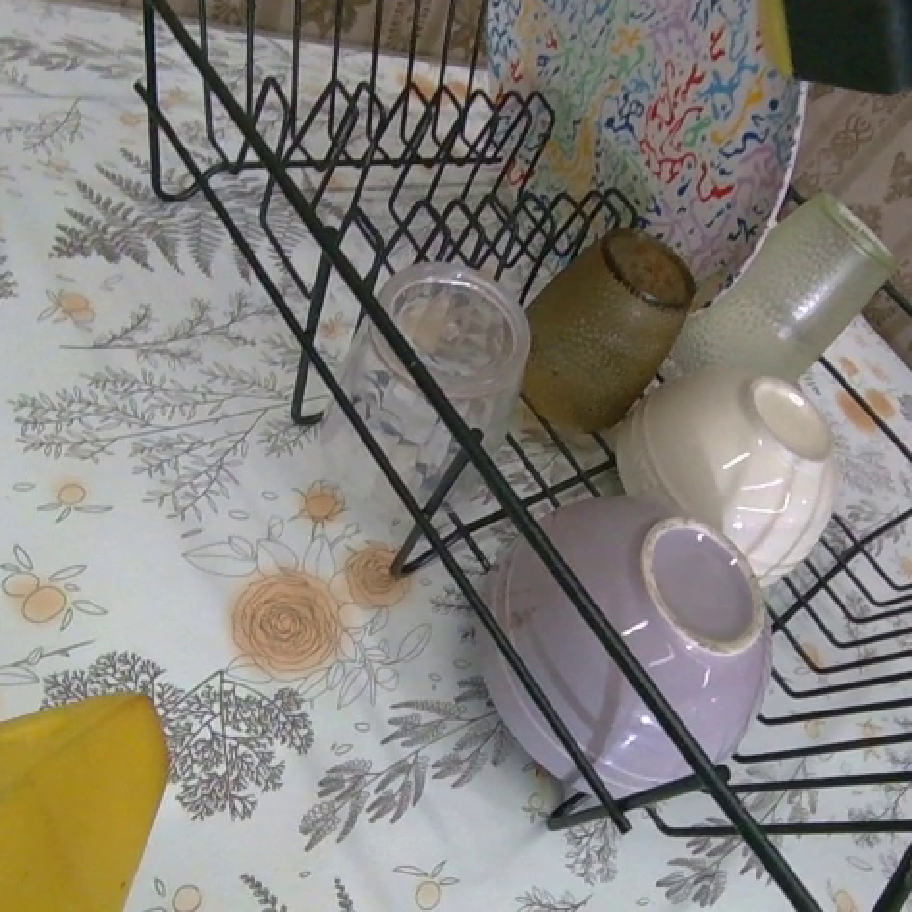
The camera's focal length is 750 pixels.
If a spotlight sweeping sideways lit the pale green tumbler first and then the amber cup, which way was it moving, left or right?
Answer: Left.
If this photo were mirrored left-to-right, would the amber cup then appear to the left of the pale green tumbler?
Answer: No.
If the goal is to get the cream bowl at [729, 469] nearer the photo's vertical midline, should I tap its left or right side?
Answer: Right.
